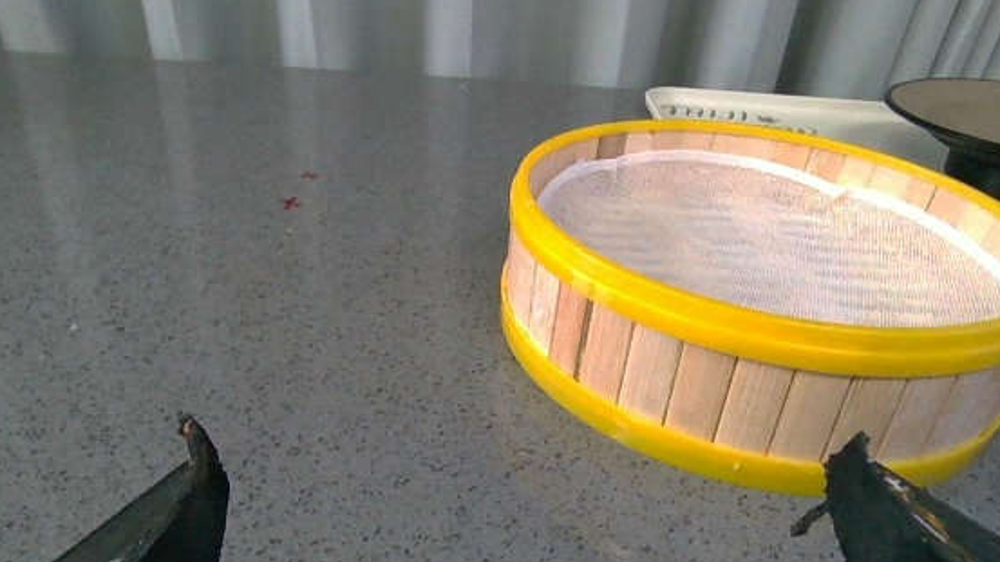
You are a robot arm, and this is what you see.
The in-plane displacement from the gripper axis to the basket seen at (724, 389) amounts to 78 mm to the right and 66 mm down.
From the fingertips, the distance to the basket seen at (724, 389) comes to 153 mm.
